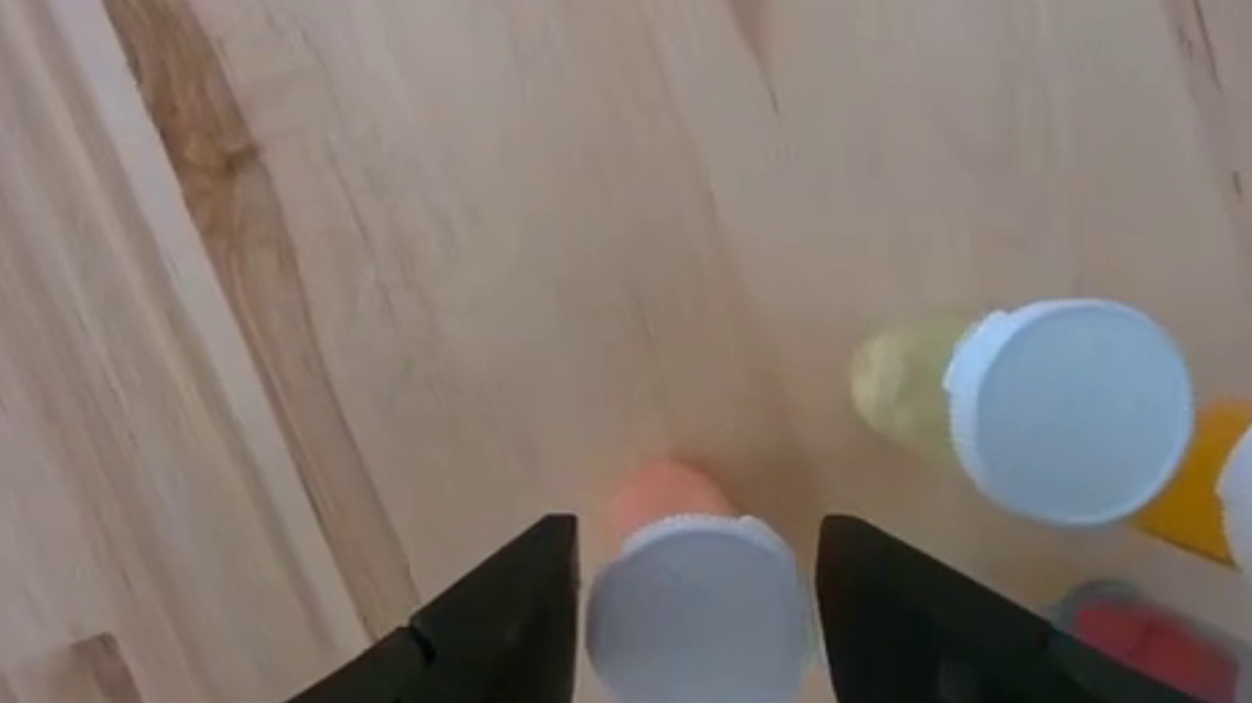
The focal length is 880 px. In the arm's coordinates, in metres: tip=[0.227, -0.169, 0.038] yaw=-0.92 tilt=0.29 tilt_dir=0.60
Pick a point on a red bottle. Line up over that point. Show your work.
Red bottle: at (1163, 644)
Spot straight below the gripper: (714, 559)
Gap right in the picture ≈ 0.084 m
Gap up in the picture ≈ -0.026 m
Picture right, in the arm's axes = (cos(yaw), sin(yaw)) = (cos(-0.92), sin(-0.92)) = (0.606, -0.796)
Picture up, in the arm's axes = (-sin(yaw), cos(yaw)) = (0.796, 0.606)
Move = gap right · picture right + gap up · picture up = 0.084 · (0.606, -0.796) + (-0.026) · (0.796, 0.606) = (0.030, -0.083) m
New position = tip + move = (0.227, -0.169) + (0.030, -0.083) = (0.257, -0.252) m
Length of the move = √(0.030² + (-0.083)²) = 0.088 m
Lined up before moving (within 0.02 m)? 0.088 ≥ 0.02, so no
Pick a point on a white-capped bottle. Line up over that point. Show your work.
White-capped bottle: at (696, 622)
Spot straight below the gripper: (714, 559)
Gap right in the picture ≈ -0.003 m
Gap up in the picture ≈ -0.005 m
Picture right, in the arm's axes = (cos(yaw), sin(yaw)) = (cos(-0.92), sin(-0.92)) = (0.606, -0.796)
Picture up, in the arm's axes = (-sin(yaw), cos(yaw)) = (0.796, 0.606)
Move = gap right · picture right + gap up · picture up = -0.003 · (0.606, -0.796) + (-0.005) · (0.796, 0.606) = (-0.006, -0.001) m
New position = tip + move = (0.227, -0.169) + (-0.006, -0.001) = (0.221, -0.170) m
Length of the move = √((-0.006)² + (-0.001)²) = 0.006 m
Lined up before moving (within 0.02 m)? 0.006 < 0.02, so yes
